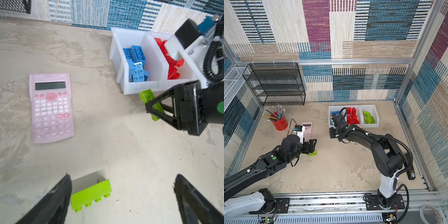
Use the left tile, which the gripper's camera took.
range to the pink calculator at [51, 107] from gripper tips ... 24 cm
